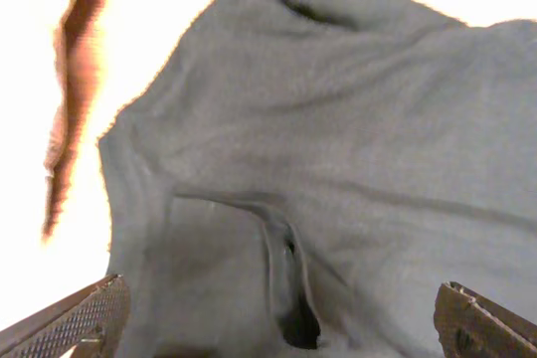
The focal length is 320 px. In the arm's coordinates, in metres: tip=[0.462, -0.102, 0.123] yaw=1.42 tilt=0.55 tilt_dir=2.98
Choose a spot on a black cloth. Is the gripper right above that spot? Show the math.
Black cloth: pixel (350, 152)
Going straight down, the gripper lands at: (281, 246)
Offset right in the image ≈ 0.048 m
Offset up in the image ≈ 0.066 m
Image right, in the arm's axes = (cos(yaw), sin(yaw)) = (cos(1.42), sin(1.42)) = (0.150, 0.989)
Image up, in the arm's axes = (-sin(yaw), cos(yaw)) = (-0.989, 0.150)
Move = offset right × image right + offset up × image up = 0.048 × (0.150, 0.989) + 0.066 × (-0.989, 0.150) = (-0.058, 0.057) m
New position = tip + move = (0.462, -0.102) + (-0.058, 0.057) = (0.404, -0.045) m
Distance to move = √((-0.058)² + 0.057²) = 0.081 m
Lined up (within 0.02 m)? 0.081 ≥ 0.02, so no
